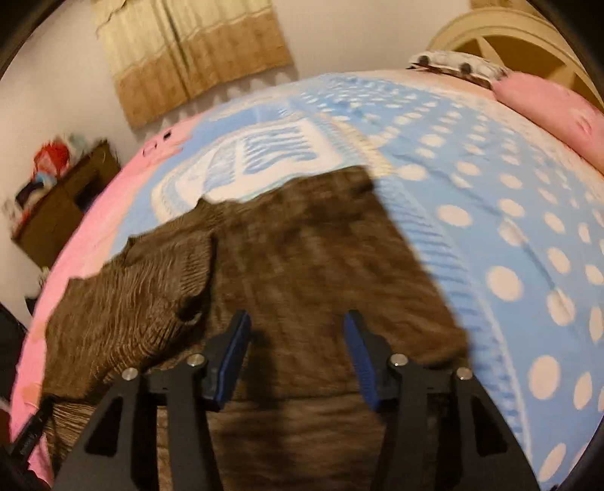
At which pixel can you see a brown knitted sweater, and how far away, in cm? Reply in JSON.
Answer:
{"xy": [310, 264], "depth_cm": 14.4}

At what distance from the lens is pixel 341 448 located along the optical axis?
7.7 centimetres

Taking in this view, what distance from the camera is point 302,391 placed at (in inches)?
3.94

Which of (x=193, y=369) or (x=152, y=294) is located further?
(x=152, y=294)

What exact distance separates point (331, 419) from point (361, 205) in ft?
0.461

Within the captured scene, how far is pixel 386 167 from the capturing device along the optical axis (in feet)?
0.705

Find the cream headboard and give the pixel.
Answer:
(502, 34)

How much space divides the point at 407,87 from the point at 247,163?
1.831 feet

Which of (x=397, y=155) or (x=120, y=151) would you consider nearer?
(x=397, y=155)

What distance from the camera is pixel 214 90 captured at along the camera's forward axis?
1.435 m

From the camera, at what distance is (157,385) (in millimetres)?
62

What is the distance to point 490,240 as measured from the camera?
0.420 feet

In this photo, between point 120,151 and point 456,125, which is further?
point 120,151

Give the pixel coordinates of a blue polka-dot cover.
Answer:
(509, 226)

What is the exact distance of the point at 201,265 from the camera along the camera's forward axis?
0.168m

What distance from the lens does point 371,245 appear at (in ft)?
0.463

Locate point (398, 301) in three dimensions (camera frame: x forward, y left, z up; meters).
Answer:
(0.111, -0.054, -0.023)

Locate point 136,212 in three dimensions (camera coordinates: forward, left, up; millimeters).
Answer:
(301, 254, 72)

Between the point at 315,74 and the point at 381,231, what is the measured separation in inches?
79.58

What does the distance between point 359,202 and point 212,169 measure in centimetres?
24.4
